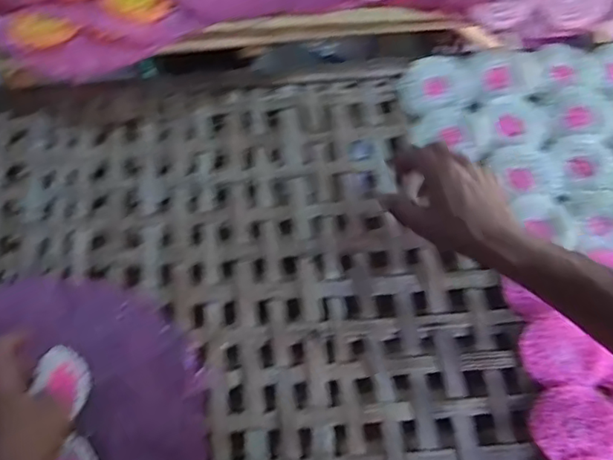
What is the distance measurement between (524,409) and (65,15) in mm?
646

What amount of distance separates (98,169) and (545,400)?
541 millimetres

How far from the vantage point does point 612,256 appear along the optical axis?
23.18 inches

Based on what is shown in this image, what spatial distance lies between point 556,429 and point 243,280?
33.5cm

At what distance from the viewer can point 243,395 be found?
0.551 m

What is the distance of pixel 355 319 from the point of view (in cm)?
58.3

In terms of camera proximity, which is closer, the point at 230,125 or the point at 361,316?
the point at 361,316

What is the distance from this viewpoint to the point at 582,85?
0.673 m

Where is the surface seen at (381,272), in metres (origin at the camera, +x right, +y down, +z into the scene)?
(0.080, 0.046, 0.609)

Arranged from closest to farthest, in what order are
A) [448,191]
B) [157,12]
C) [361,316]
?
[448,191] → [361,316] → [157,12]

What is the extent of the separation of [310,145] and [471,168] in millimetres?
214

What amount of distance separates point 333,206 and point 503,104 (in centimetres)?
23.3

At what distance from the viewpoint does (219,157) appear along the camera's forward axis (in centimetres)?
66.7

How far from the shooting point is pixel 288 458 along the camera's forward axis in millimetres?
529

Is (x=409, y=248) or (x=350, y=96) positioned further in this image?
(x=350, y=96)

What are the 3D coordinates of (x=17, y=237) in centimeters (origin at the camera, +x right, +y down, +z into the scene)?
(-32.5, 0.8, 62.9)

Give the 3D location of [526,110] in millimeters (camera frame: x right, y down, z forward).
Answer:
(251, -136, 668)

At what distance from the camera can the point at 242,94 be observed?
68.8 cm

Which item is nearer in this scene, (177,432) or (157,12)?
(177,432)

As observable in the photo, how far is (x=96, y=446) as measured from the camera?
1.722 ft

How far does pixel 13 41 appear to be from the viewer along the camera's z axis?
2.121 ft

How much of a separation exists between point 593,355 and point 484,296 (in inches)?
4.42

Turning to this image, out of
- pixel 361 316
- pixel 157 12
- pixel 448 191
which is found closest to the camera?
pixel 448 191
